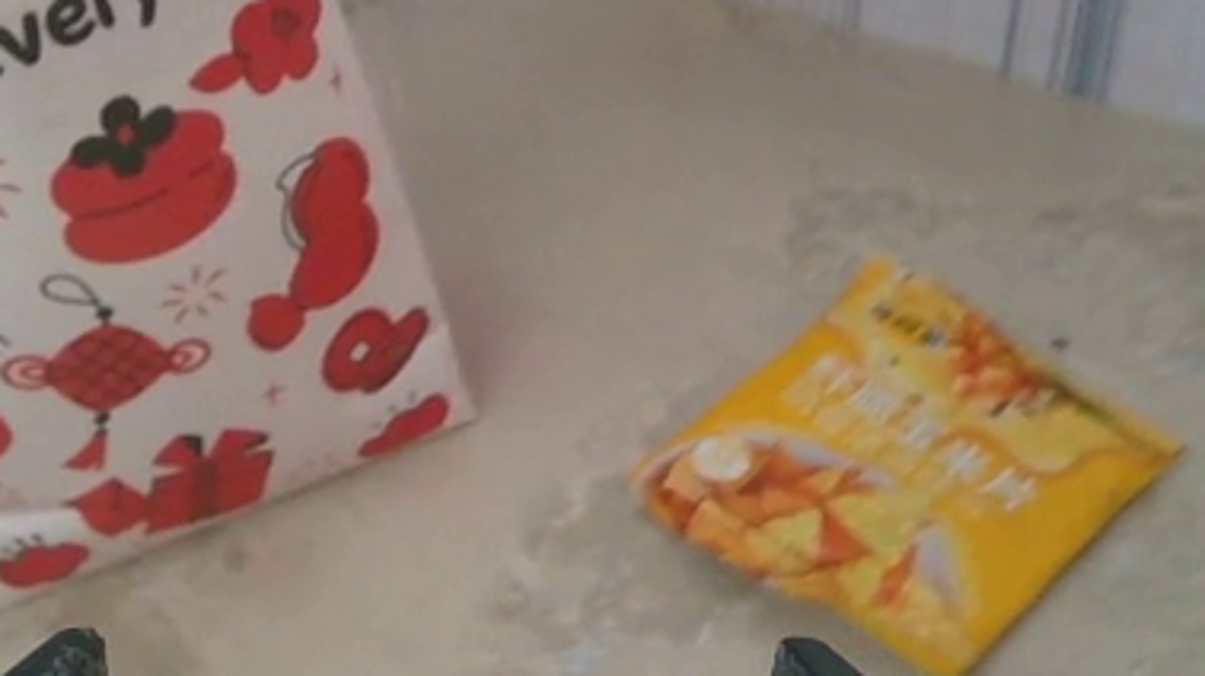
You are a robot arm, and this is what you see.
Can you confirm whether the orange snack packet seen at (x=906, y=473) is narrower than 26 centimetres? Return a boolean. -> true
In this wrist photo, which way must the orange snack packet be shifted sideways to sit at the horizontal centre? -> left
